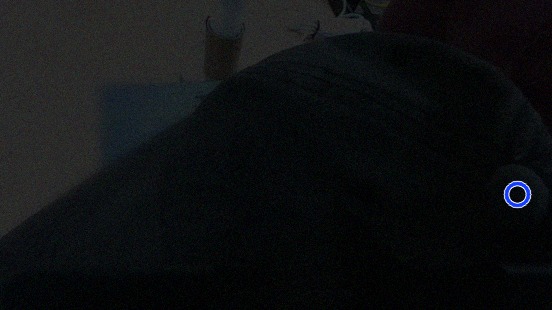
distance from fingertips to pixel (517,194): 0.066 m
